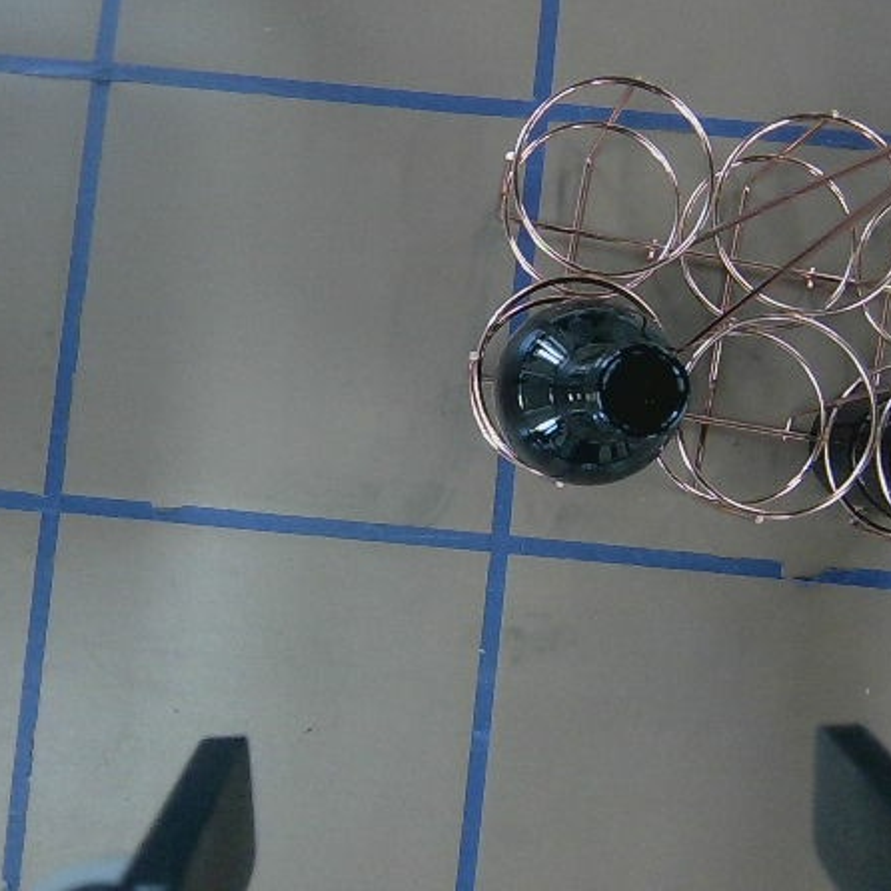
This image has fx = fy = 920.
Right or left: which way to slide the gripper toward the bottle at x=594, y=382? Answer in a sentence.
To center on the bottle at x=594, y=382, the arm must translate right.
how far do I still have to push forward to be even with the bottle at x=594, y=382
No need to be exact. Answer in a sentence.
The approach-axis offset between the TCP and the bottle at x=594, y=382 is 4 inches.
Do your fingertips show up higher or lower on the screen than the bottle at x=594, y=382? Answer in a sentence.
The fingertips are lower in the picture.
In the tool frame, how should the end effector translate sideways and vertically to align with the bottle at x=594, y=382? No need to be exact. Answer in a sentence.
The in-plane displacement from the gripper axis to the bottle at x=594, y=382 amounts to 1 inch right and 2 inches up.
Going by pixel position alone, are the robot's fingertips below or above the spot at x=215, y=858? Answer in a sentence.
In the picture, the robot's fingertips are above the spot at x=215, y=858.
